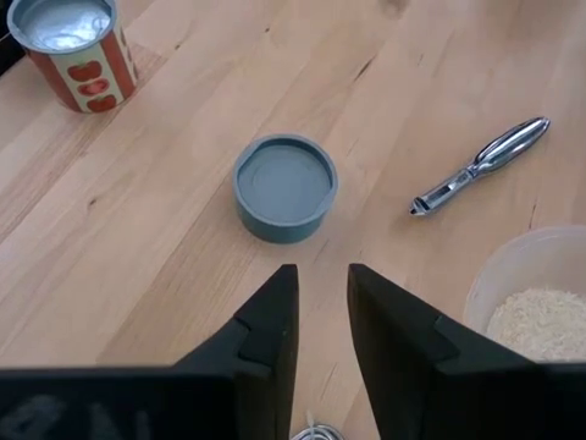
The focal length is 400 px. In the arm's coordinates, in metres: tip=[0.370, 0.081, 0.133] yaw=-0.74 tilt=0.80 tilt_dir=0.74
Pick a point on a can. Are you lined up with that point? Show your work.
Can: pixel (68, 34)
Going straight down, the gripper lands at: (283, 350)
Gap right in the image ≈ -0.143 m
Gap up in the image ≈ 0.179 m
Image right, in the arm's axes = (cos(yaw), sin(yaw)) = (cos(-0.74), sin(-0.74)) = (0.738, -0.674)
Image up, in the arm's axes = (-sin(yaw), cos(yaw)) = (0.674, 0.738)
Move = gap right * image right + gap up * image up = -0.143 * (0.738, -0.674) + 0.179 * (0.674, 0.738) = (0.015, 0.228) m
Goal = tip + move = (0.370, 0.081) + (0.015, 0.228) = (0.385, 0.309) m
Distance to move = sqrt(0.015^2 + 0.228^2) = 0.228 m
Lined up (within 0.02 m)? 0.228 >= 0.02, so no
